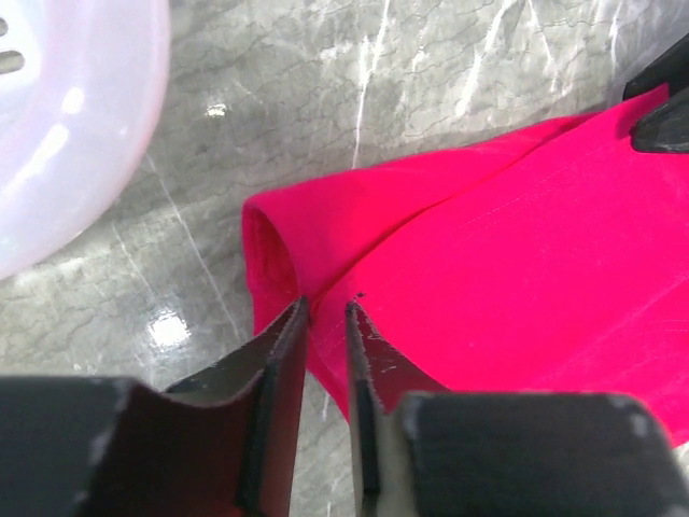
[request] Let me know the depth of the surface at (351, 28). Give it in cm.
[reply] I'd estimate 15.8 cm.
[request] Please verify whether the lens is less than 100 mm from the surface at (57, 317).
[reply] No
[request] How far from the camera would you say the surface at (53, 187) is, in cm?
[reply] 5.5 cm or so.
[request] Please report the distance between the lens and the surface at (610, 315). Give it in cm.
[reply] It's 20.4 cm away.
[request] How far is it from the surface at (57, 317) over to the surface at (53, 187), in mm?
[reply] Somewhere around 124 mm.
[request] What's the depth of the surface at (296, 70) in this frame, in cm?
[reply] About 15.7 cm from the camera.
